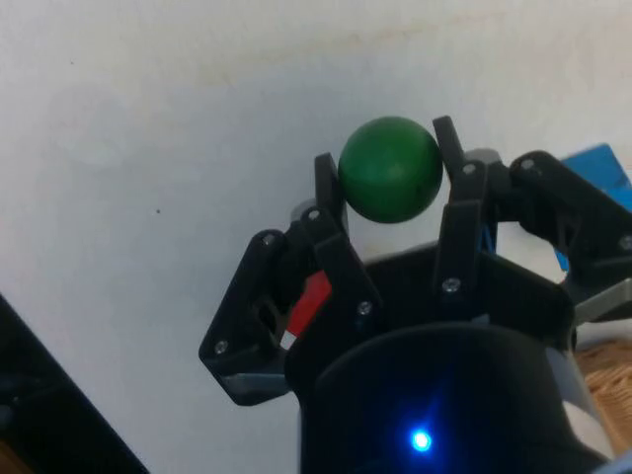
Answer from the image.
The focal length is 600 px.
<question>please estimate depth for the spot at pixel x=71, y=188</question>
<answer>Somewhere near 429 millimeters.</answer>
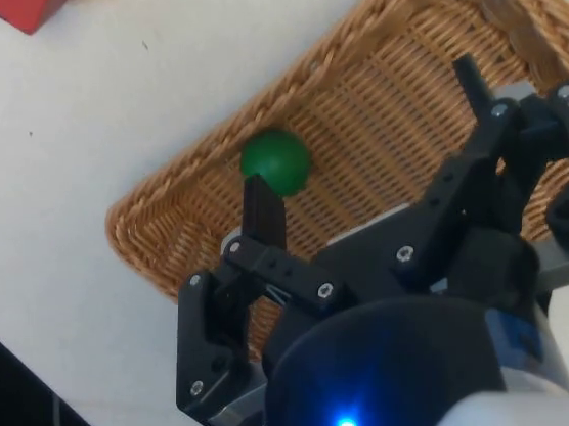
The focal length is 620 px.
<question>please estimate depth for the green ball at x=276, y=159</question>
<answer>Somewhere near 372 millimeters.</answer>
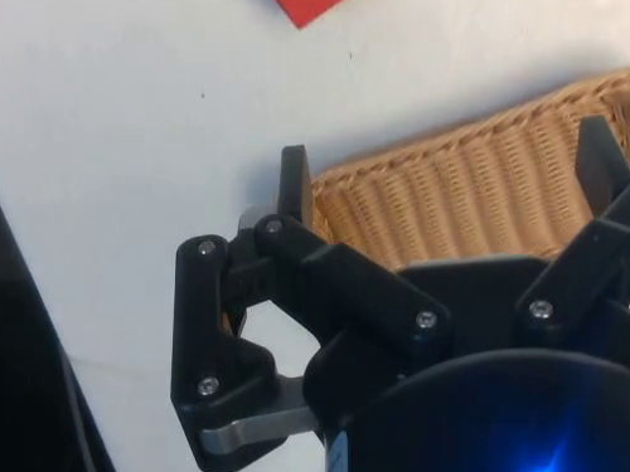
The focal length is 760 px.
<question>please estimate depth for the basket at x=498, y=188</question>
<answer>Somewhere near 599 millimeters.</answer>
